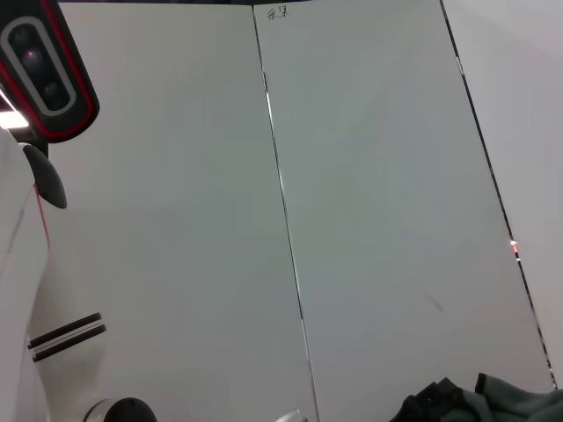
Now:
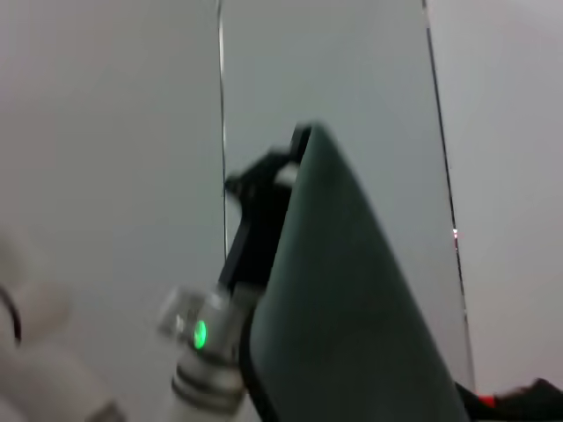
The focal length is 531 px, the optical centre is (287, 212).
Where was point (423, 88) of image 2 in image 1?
[468, 133]
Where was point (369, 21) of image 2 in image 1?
[405, 80]
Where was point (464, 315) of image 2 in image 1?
[547, 350]
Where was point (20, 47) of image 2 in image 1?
[103, 162]
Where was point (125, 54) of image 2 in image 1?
[191, 151]
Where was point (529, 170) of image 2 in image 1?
out of view
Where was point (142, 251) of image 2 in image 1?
[230, 329]
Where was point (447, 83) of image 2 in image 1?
[491, 126]
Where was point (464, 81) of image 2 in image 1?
[507, 123]
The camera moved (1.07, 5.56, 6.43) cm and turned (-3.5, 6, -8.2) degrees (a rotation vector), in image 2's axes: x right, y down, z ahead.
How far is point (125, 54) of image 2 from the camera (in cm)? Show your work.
Same point in image 1: (191, 151)
Lens distortion: small
Corrected for the turn = (191, 151) rotated by (3.5, -6, 8.2) degrees = (144, 98)
Shift in y = 98 - 54 = 44 px
Pixels from centre = 98 - 212 = -114 px
Depth = (focal length × move down - pixels from centre × move ahead) / shift = (531 × 5.56 - (-114) × 6.43) / 44 = (2952.36 - (-733.02)) / 44 = 3685.38 / 44 = 83.8 cm
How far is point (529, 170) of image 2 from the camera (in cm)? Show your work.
Same point in image 1: out of view, so can't triangulate
Estimated depth ≈ 75.3 cm
